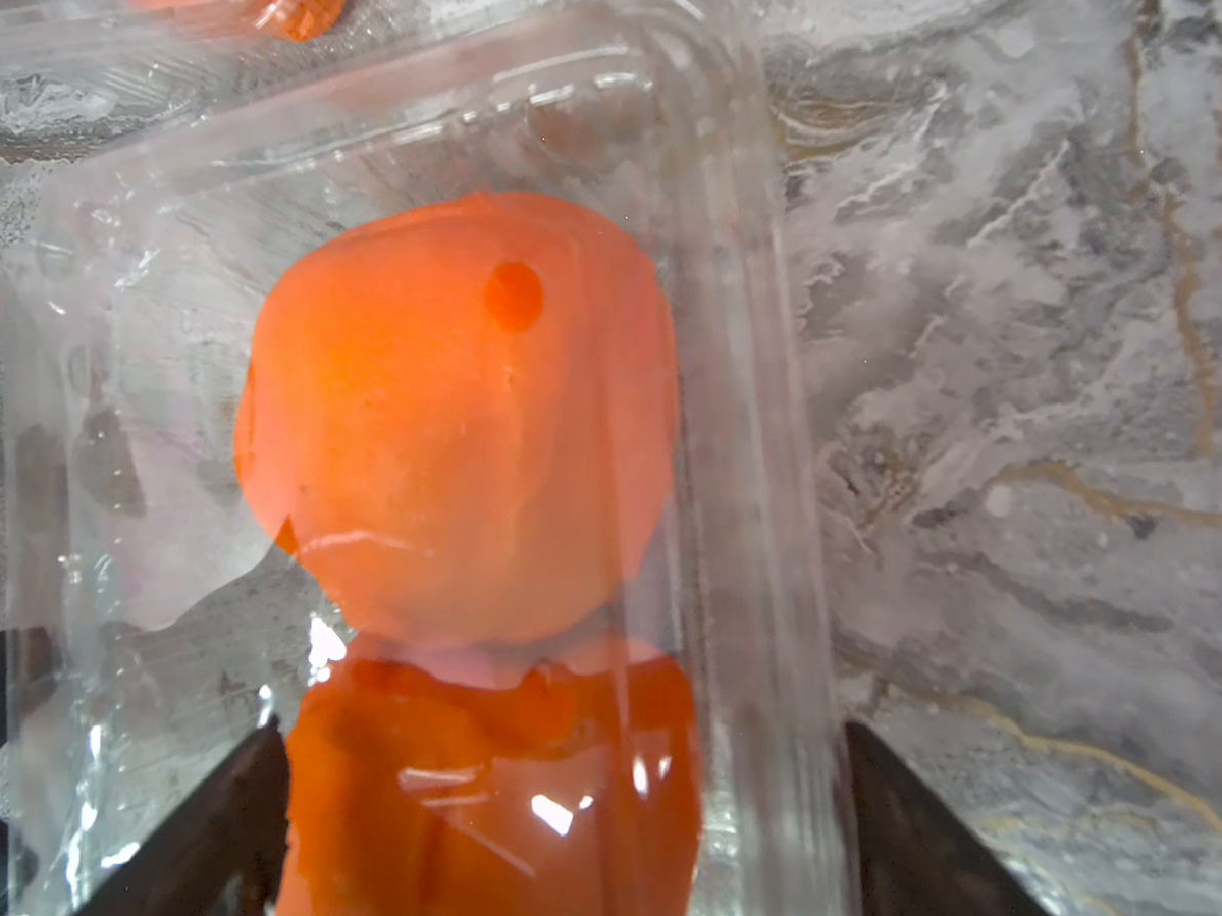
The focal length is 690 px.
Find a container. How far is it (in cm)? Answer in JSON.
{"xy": [592, 113], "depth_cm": 16.0}
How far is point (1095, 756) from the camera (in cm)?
11.8
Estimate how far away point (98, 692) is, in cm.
20.4
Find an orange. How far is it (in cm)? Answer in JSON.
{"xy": [497, 822], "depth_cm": 9.4}
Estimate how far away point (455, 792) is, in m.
0.096
